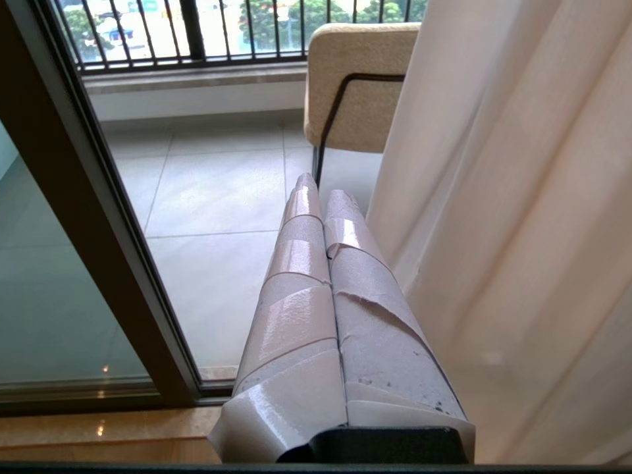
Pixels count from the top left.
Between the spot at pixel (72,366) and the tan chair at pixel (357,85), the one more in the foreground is the spot at pixel (72,366).
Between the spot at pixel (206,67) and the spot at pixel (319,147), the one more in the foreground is the spot at pixel (319,147).
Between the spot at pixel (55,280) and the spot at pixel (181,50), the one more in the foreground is the spot at pixel (55,280).
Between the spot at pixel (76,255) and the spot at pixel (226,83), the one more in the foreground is the spot at pixel (76,255).
